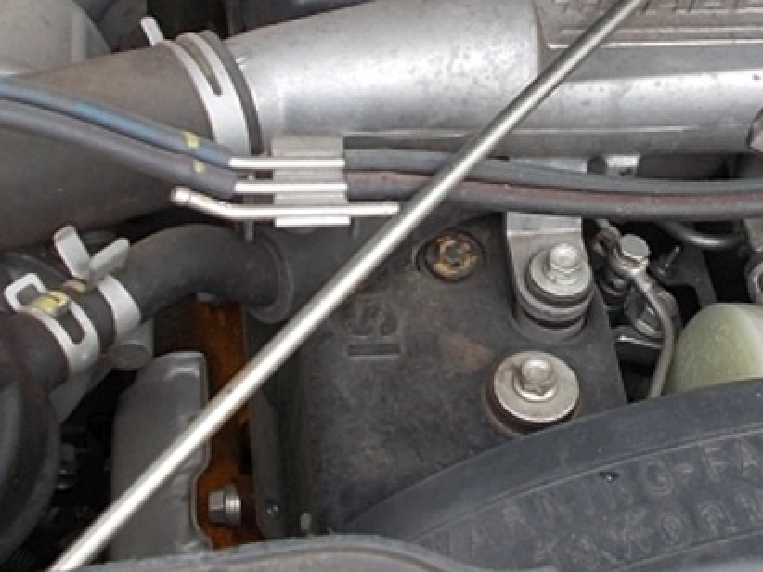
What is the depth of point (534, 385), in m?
0.670
